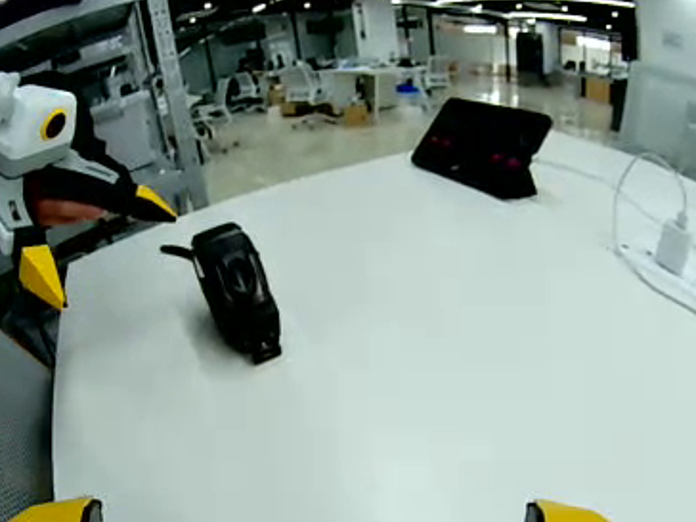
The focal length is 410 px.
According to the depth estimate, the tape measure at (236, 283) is 11 inches from the camera.
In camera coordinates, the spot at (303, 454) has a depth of 8 inches.
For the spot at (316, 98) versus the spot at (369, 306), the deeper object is the spot at (316, 98).
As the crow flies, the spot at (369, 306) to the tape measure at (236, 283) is 4 inches.
